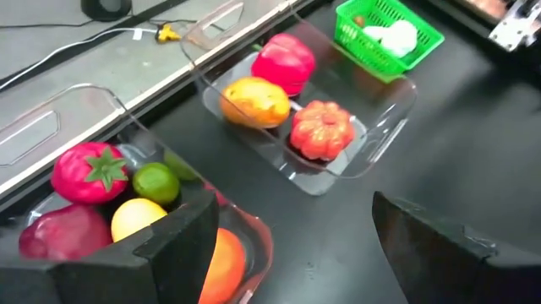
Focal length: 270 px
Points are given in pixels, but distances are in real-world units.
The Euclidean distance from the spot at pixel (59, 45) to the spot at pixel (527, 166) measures 190.7 cm.
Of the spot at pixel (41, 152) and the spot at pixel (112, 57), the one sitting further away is the spot at pixel (112, 57).
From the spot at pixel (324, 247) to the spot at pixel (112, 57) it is 155.0 cm.
